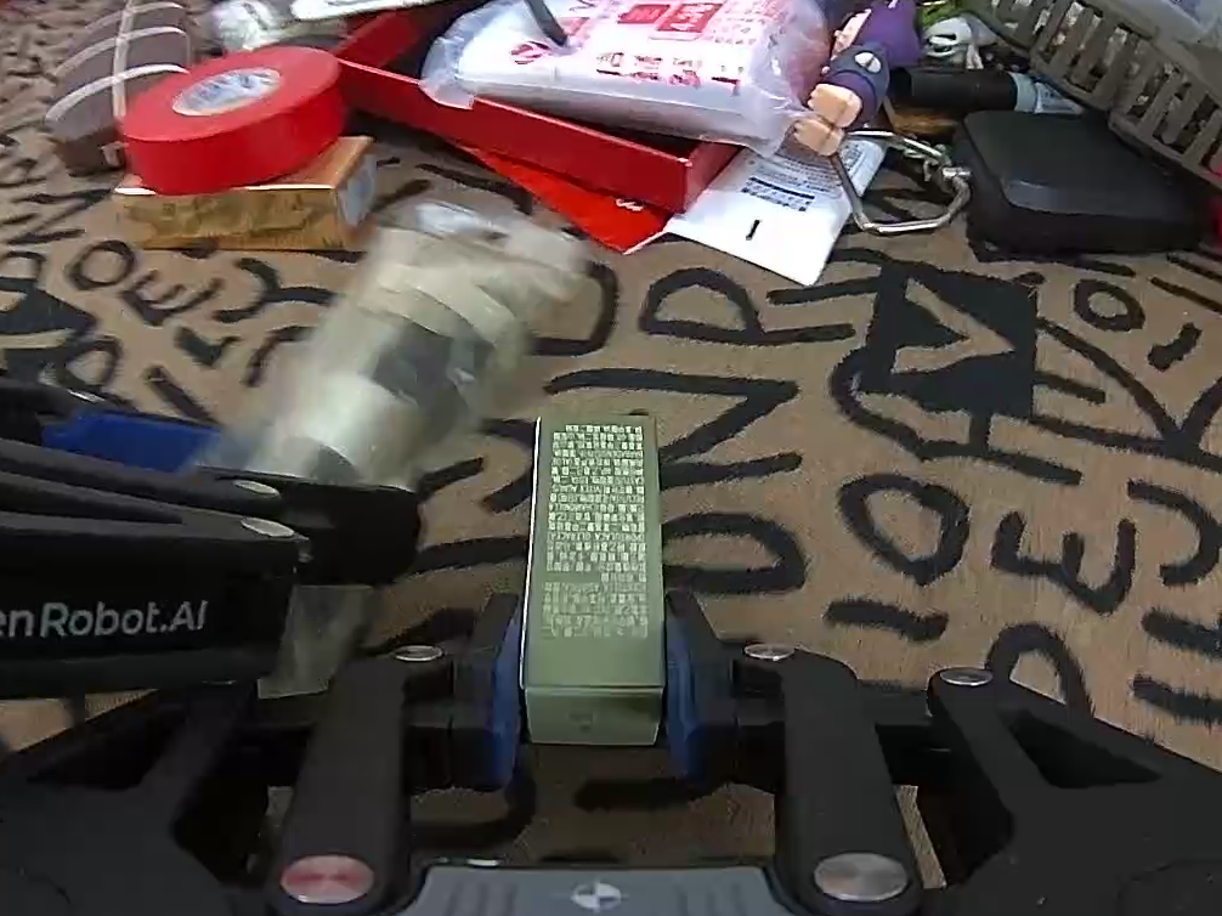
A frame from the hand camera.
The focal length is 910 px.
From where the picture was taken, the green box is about 5.4 in away.
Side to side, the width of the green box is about 0.8 in.
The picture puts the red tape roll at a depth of 9.9 in.
